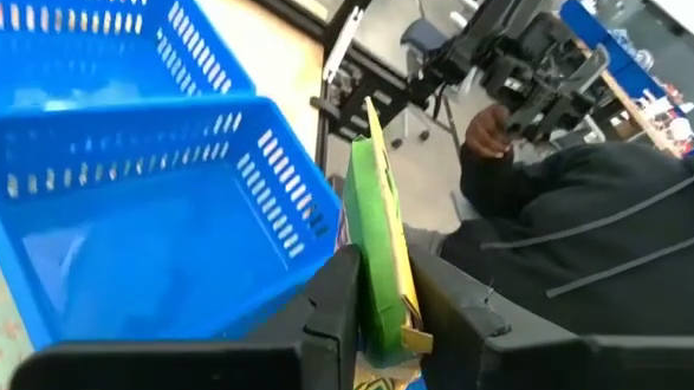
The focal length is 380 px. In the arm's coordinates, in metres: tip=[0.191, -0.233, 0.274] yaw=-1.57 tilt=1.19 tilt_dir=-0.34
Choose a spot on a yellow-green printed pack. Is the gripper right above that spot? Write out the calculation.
Yellow-green printed pack: at (380, 228)
Where the gripper would land: (194, 366)
Error right in the picture ≈ -0.011 m, after correcting for the viewing angle (in raw pixels, the point is right of the landing spot)
Error up in the picture ≈ -0.001 m
Picture right, in the arm's axes = (cos(yaw), sin(yaw)) = (cos(-1.57), sin(-1.57)) = (0.001, -1.000)
Picture up, in the arm's axes = (-sin(yaw), cos(yaw)) = (1.000, 0.001)
Move = error right · picture right + error up · picture up = -0.011 · (0.001, -1.000) + (-0.001) · (1.000, 0.001) = (-0.001, 0.011) m
Goal = tip + move = (0.191, -0.233) + (-0.001, 0.011) = (0.190, -0.222) m
Length of the move = √((-0.001)² + 0.011²) = 0.011 m
Lined up (within 0.02 m)? 0.011 < 0.02, so yes
